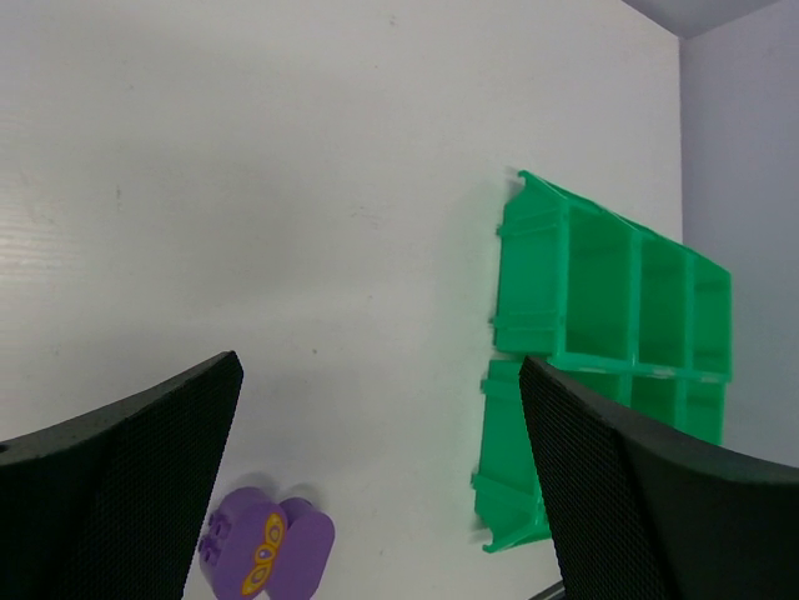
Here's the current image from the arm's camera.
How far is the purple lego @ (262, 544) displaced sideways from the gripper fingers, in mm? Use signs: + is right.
-79

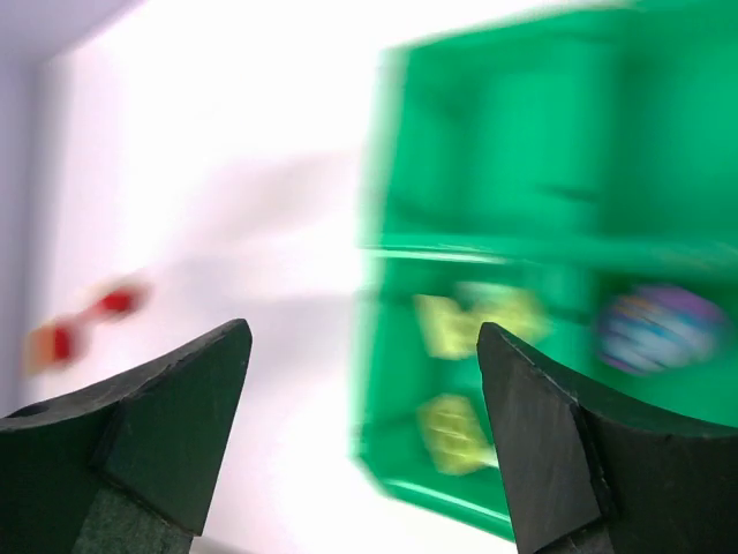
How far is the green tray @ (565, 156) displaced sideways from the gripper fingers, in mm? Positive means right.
+104

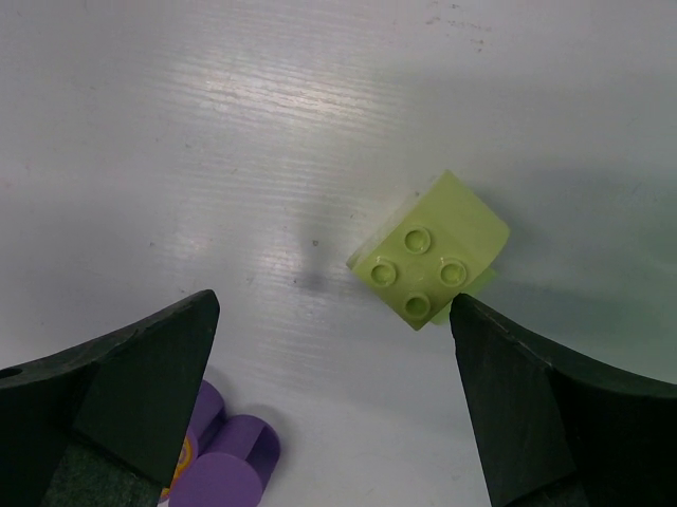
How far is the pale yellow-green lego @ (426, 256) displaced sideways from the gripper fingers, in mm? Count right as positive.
+34

